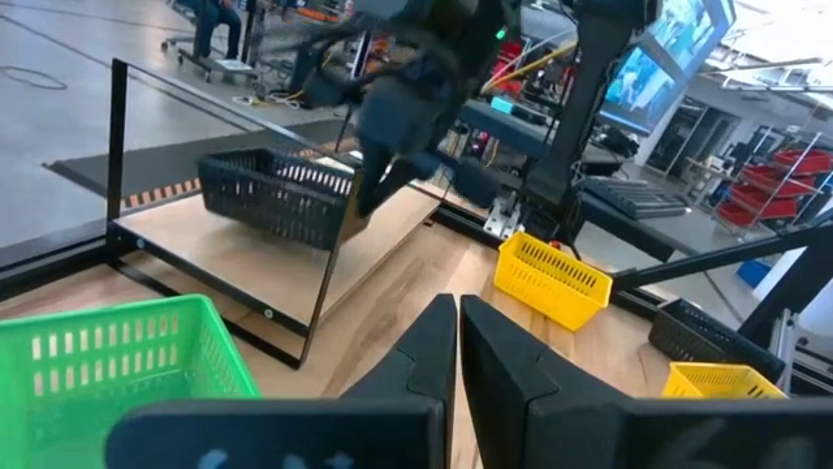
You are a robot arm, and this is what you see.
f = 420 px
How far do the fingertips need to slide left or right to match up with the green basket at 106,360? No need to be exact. 21 cm left.
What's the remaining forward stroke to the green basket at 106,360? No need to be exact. About 13 cm.
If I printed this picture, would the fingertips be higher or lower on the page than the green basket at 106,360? Higher.
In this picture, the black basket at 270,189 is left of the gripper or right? Left.
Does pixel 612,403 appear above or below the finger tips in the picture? Below.
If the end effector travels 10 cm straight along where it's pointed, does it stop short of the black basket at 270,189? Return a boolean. True
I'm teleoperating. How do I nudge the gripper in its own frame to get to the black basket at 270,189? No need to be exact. 14 cm left, then 3 cm down, then 25 cm forward.
